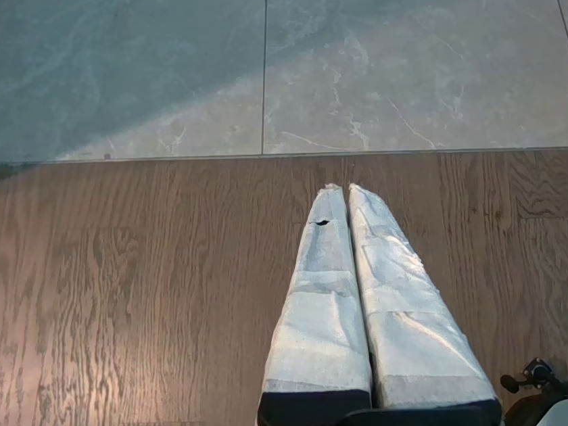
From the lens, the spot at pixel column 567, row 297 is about 67 cm away.
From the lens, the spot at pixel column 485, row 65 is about 84 cm away.
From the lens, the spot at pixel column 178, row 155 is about 81 cm away.
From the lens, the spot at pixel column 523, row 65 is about 84 cm away.
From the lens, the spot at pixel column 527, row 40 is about 86 cm away.
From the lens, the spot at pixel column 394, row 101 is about 83 cm away.
